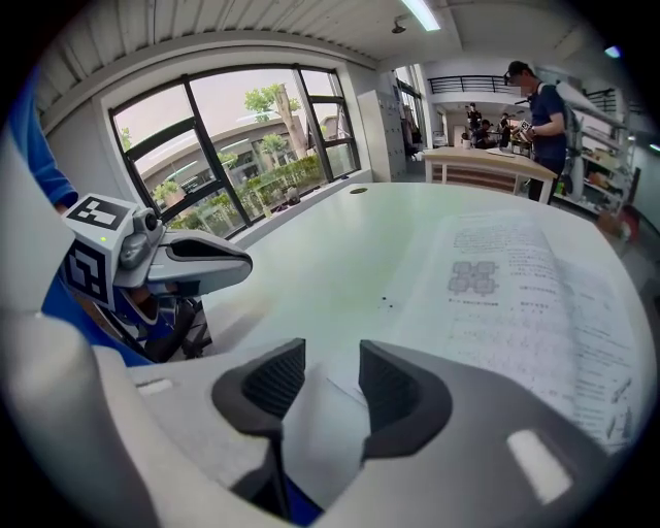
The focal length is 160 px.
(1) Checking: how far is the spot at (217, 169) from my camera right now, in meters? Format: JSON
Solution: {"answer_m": 1.421}
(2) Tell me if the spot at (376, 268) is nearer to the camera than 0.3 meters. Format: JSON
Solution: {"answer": true}
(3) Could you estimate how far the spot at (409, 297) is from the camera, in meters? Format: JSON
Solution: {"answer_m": 0.144}
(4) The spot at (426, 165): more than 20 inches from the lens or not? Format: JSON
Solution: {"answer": true}
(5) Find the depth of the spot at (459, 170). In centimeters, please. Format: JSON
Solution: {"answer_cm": 226.8}
